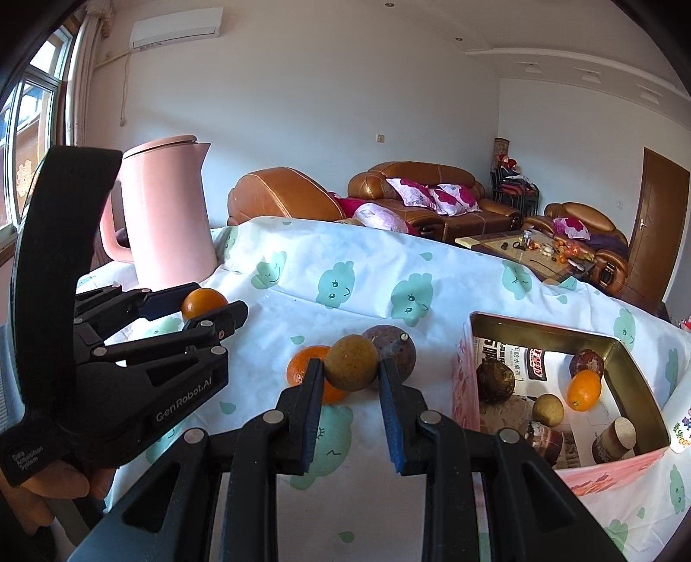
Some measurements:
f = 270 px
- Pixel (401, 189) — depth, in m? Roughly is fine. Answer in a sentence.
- That's 2.3m.
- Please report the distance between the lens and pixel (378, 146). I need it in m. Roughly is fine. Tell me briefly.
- Depth: 2.5m.
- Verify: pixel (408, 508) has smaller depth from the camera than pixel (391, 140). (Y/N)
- Y
